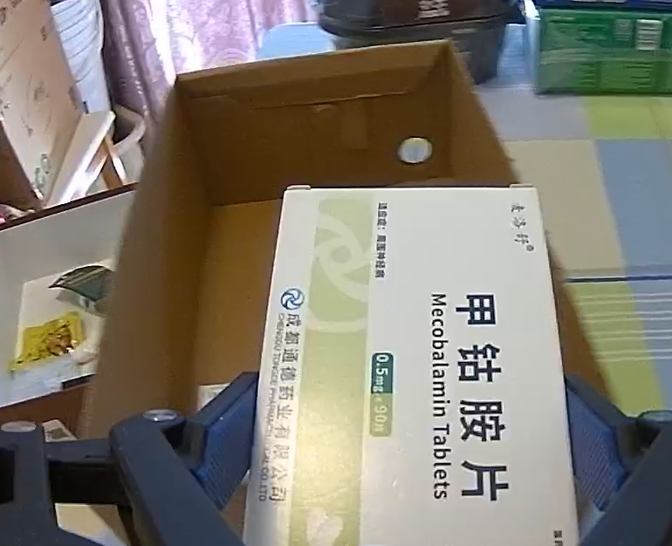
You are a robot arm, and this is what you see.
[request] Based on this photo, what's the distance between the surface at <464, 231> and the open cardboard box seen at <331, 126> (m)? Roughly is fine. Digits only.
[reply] 0.36
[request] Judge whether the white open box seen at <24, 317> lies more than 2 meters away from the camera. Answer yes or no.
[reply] no
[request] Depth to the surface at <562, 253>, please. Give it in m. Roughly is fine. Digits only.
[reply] 0.46
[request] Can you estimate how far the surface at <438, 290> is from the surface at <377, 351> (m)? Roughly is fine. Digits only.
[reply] 0.02
